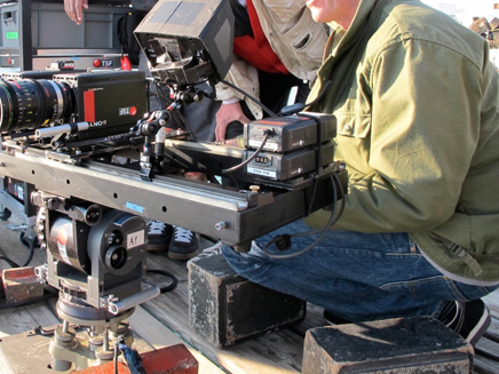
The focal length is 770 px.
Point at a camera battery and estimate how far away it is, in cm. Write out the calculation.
Location: (290, 132)
Endpoints: (244, 137), (335, 126)
Size in pixels = √((335 - 244)² + (137 - 126)²) = 92 px
Physical size ≈ 17.5 cm
Depth = focal length × physical size / size in pixels = 770 × 17.5 / 92 = 146.5 cm
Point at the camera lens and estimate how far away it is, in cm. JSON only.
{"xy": [22, 104], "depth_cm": 159.0}
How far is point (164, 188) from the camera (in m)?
1.40
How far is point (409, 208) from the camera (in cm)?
154.3
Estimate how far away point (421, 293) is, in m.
1.74
